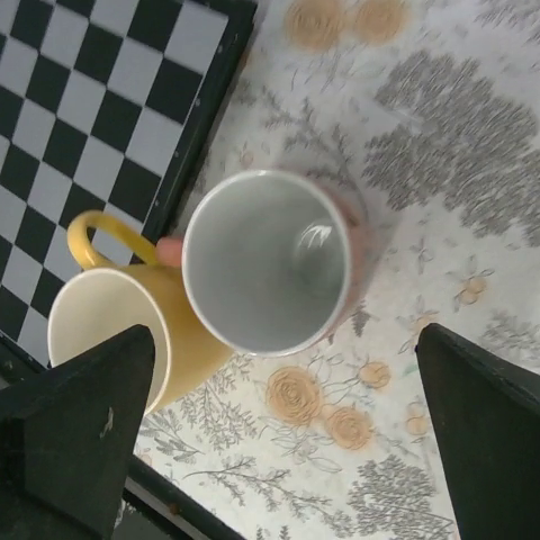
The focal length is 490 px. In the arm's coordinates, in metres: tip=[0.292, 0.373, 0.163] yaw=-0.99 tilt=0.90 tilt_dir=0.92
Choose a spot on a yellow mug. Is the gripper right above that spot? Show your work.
Yellow mug: at (116, 297)
Spot straight below the gripper: (337, 315)
Error right in the image ≈ -0.125 m
Error up in the image ≈ 0.003 m
Image right, in the arm's axes = (cos(yaw), sin(yaw)) = (cos(-0.99), sin(-0.99)) = (0.549, -0.836)
Image up, in the arm's axes = (-sin(yaw), cos(yaw)) = (0.836, 0.549)
Move = error right × image right + error up × image up = -0.125 × (0.549, -0.836) + 0.003 × (0.836, 0.549) = (-0.066, 0.106) m
Target = tip + move = (0.292, 0.373) + (-0.066, 0.106) = (0.226, 0.479) m
Length of the move = √((-0.066)² + 0.106²) = 0.125 m
Lined up (within 0.02 m)? 0.125 ≥ 0.02, so no
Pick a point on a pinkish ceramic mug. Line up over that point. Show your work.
Pinkish ceramic mug: at (278, 244)
Spot straight below the gripper: (337, 315)
Error right in the image ≈ -0.066 m
Error up in the image ≈ 0.031 m
Image right, in the arm's axes = (cos(yaw), sin(yaw)) = (cos(-0.99), sin(-0.99)) = (0.549, -0.836)
Image up, in the arm's axes = (-sin(yaw), cos(yaw)) = (0.836, 0.549)
Move = error right × image right + error up × image up = -0.066 × (0.549, -0.836) + 0.031 × (0.836, 0.549) = (-0.010, 0.072) m
Target = tip + move = (0.292, 0.373) + (-0.010, 0.072) = (0.282, 0.445) m
Length of the move = √((-0.010)² + 0.072²) = 0.073 m
Lined up already (within 0.02 m)? 0.073 ≥ 0.02, so no
